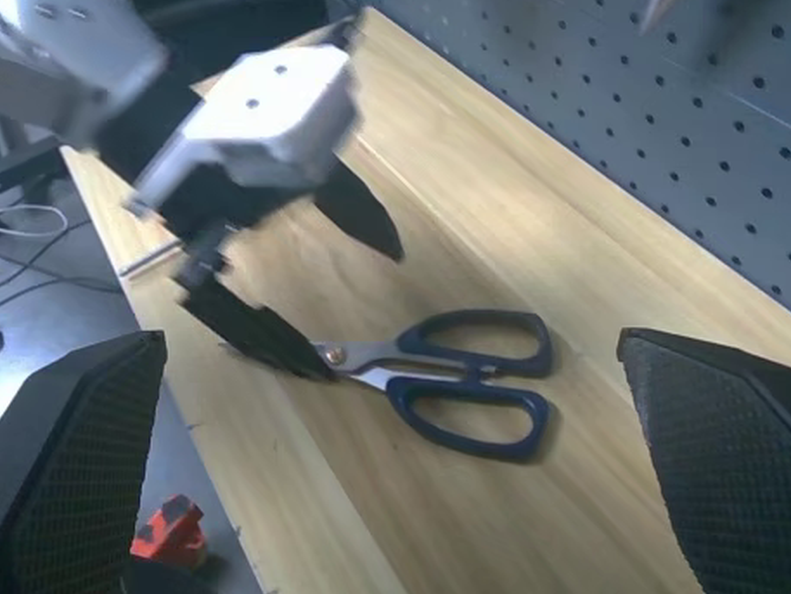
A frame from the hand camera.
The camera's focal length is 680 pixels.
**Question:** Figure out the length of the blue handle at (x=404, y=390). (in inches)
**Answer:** 2.8in

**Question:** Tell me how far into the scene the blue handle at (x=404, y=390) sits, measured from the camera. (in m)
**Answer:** 0.344m

